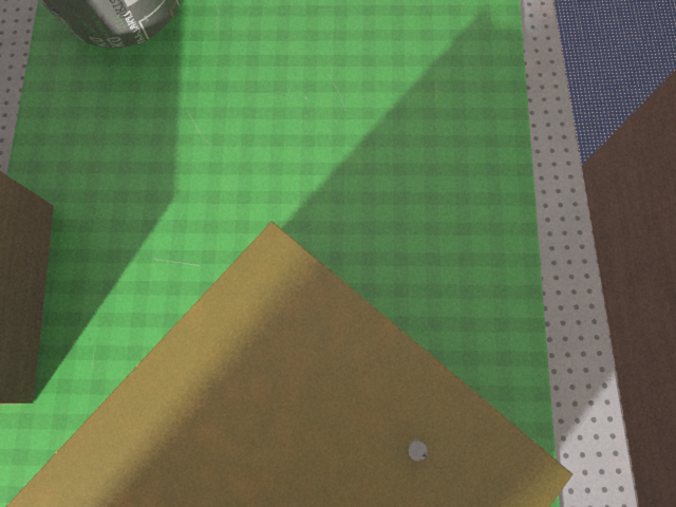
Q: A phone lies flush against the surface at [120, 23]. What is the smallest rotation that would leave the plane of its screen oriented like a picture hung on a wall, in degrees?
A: Around 5°.
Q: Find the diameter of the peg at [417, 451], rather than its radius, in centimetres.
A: Around 0.7 cm.
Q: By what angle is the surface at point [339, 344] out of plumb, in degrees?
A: Around 90°.
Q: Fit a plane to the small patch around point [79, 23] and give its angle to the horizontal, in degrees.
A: Around 85°.
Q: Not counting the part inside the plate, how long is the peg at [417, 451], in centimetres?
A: Around 0.7 cm.
